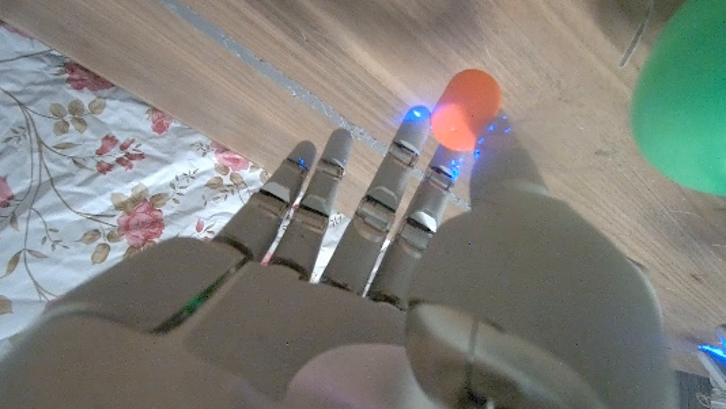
Looking at this photo, is the spot at pixel (647, 254) or the spot at pixel (341, 49) farther from where the picture was taken? Answer: The spot at pixel (647, 254)
Is it the case that the spot at pixel (632, 121) lies farther from the camera than the spot at pixel (163, 71)? Answer: No
Give me the difference in range between the spot at pixel (173, 94) and the spot at pixel (636, 21), the first being farther. (in inches) Spell it out. Answer: Nine inches
How far are the spot at pixel (163, 71) and the spot at pixel (647, 254) from each other? (in inches) Spell it out. Answer: Twenty-one inches
From where this photo was taken, how far away is the spot at pixel (350, 21)? (in inches) Spell it out. Answer: Seven inches
What is the direct line distance between the spot at pixel (636, 21) and the spot at pixel (632, 121)? (in inches) Spell it out. Answer: Two inches
